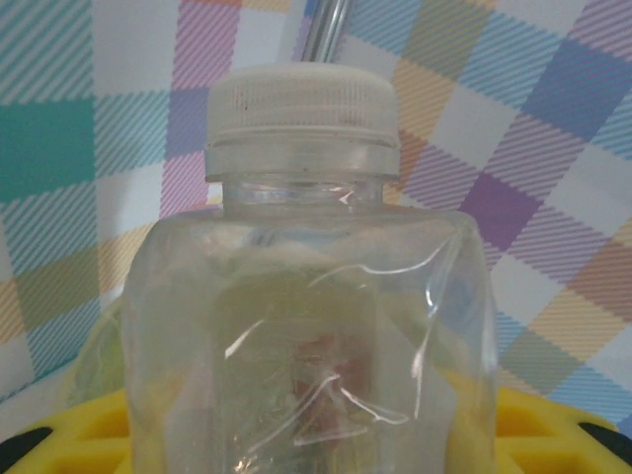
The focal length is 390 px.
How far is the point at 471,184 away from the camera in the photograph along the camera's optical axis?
552 mm

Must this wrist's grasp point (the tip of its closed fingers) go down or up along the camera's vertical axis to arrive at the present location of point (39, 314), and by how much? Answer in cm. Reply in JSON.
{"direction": "down", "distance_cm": 5.1}

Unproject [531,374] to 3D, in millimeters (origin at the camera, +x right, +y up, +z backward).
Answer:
(348, -214, -603)

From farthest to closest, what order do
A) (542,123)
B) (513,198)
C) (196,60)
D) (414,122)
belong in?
(414,122), (513,198), (542,123), (196,60)

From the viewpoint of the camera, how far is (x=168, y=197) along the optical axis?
50.9 centimetres

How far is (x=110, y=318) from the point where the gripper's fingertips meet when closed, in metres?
0.20

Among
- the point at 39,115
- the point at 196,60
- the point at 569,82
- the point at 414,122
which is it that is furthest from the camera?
the point at 414,122

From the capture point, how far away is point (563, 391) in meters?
0.58

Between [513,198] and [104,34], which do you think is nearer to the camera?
[104,34]

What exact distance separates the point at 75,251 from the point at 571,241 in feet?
2.01

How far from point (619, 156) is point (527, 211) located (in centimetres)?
11.7

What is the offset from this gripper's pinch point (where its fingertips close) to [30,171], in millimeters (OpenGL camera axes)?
(-247, 94, -244)

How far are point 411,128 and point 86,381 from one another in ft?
1.67

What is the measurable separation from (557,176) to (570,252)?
4.16 inches

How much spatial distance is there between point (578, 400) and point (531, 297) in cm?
17.8

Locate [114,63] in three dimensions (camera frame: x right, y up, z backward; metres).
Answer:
(-0.178, 0.158, -0.348)

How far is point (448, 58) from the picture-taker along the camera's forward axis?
510mm

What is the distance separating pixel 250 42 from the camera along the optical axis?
1.558ft

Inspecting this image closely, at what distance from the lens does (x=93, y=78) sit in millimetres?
339

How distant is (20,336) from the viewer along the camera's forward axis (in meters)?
0.43

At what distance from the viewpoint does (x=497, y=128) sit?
1.669 feet

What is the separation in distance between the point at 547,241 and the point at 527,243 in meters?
0.02

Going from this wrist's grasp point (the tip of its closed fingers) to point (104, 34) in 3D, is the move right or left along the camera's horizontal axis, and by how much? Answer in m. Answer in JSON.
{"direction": "left", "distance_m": 0.176}

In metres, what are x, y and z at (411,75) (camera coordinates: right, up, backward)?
(0.142, 0.229, -0.543)

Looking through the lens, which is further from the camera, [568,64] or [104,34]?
[568,64]

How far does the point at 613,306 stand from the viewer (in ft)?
1.67
